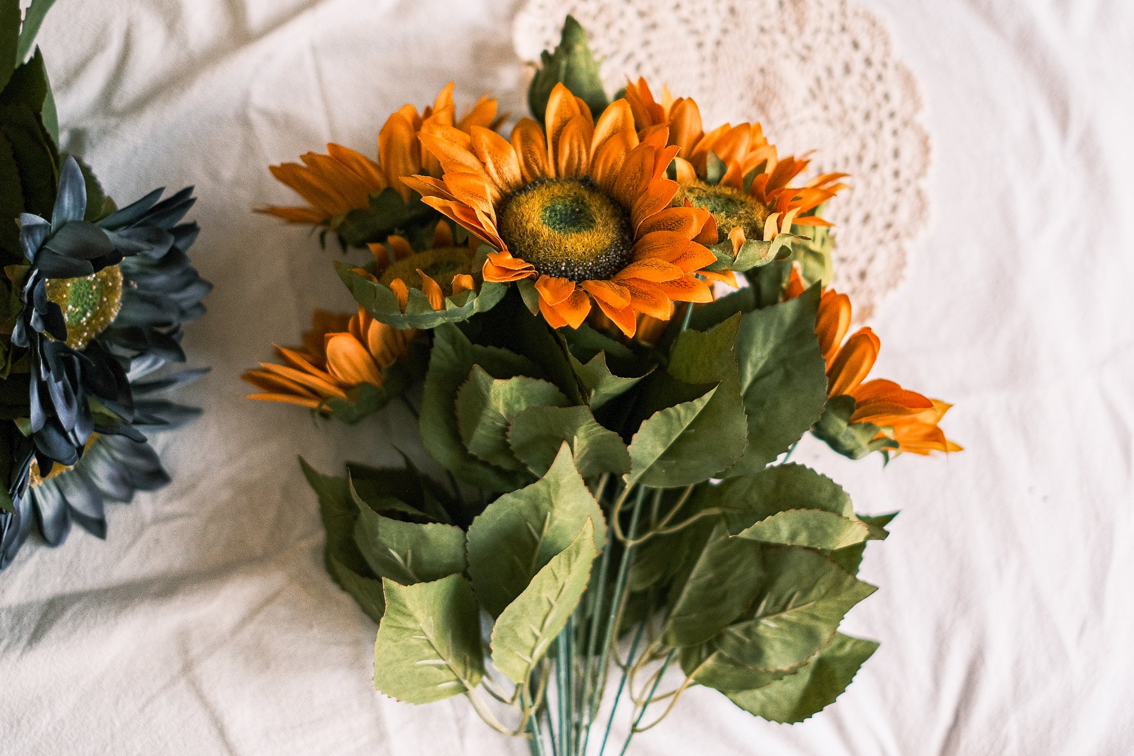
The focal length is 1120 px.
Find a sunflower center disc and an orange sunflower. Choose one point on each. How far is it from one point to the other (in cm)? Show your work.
Sunflower center disc: at (567, 229), depth ≈ 35.5 cm
Orange sunflower: at (576, 211), depth ≈ 36.1 cm
Offset in the image plane ≈ 0.7 cm
Depth offset = 36.1 - 35.5 = 0.6 cm
Straight-line distance = sqrt(offset in the image plane^2 + depth offset^2) = sqrt(0.7^2 + 0.6^2) = 0.9 cm
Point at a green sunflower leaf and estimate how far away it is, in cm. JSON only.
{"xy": [779, 379], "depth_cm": 37.8}
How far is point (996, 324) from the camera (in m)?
0.518
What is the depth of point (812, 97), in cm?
50.2
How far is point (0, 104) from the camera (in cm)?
37.5
